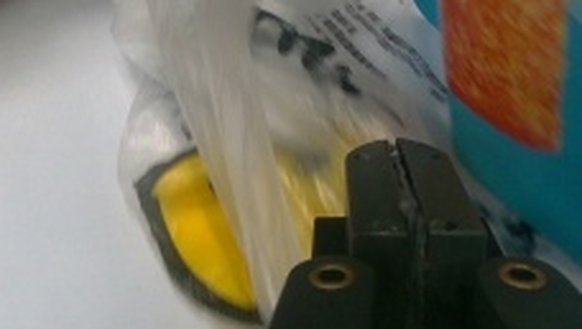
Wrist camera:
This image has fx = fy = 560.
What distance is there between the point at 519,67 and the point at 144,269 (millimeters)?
120 millimetres
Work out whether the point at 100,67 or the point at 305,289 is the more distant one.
The point at 100,67
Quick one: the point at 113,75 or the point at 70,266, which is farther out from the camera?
The point at 113,75
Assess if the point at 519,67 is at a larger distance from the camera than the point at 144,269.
No
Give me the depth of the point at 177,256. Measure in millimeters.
165 millimetres
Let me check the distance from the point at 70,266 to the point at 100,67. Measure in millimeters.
84 millimetres
